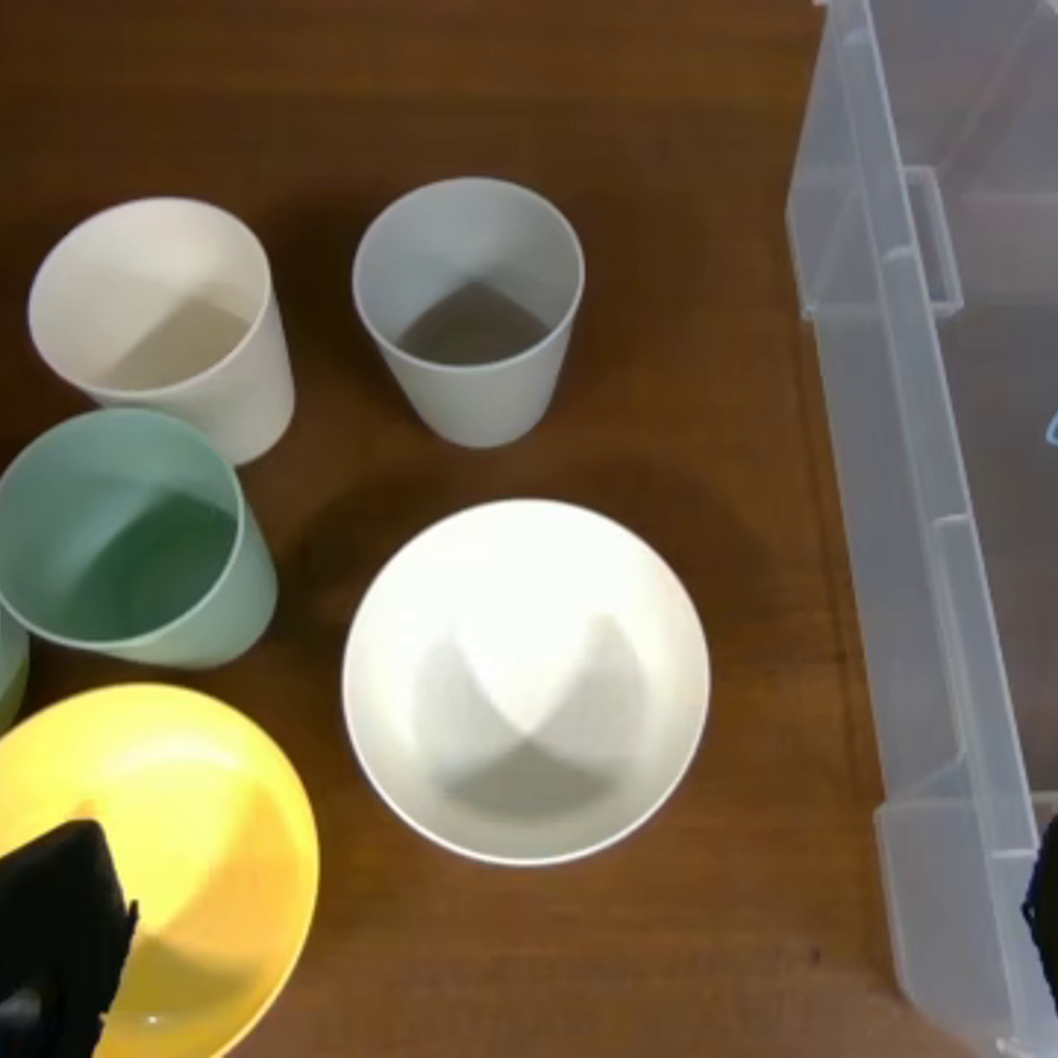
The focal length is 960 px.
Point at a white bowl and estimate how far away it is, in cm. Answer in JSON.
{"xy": [530, 650], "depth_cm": 36.1}
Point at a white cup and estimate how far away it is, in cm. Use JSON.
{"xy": [157, 327], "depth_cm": 36.4}
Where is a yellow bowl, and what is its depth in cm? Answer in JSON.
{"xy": [136, 753], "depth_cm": 33.2}
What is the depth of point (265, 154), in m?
0.437
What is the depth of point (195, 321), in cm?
37.0
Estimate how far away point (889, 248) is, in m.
0.273
